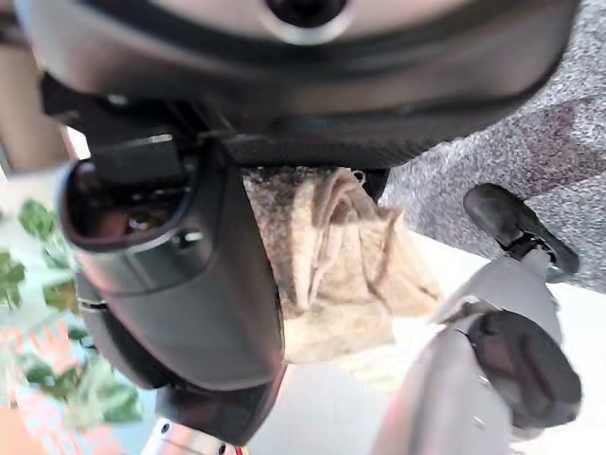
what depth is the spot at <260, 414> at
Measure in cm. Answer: ~17.7 cm
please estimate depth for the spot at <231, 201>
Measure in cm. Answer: ~6.8 cm
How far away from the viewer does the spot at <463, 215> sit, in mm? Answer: ~542 mm
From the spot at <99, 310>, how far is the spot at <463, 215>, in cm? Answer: ~57.2 cm
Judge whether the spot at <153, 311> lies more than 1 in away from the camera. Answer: yes
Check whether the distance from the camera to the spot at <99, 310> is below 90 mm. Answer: no
